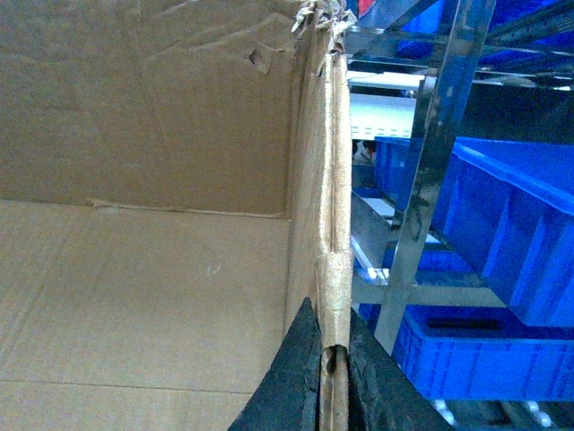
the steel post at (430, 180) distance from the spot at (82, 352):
43 cm
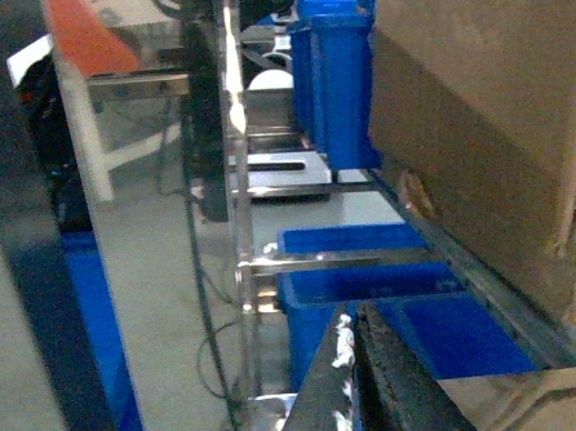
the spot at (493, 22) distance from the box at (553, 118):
8 cm
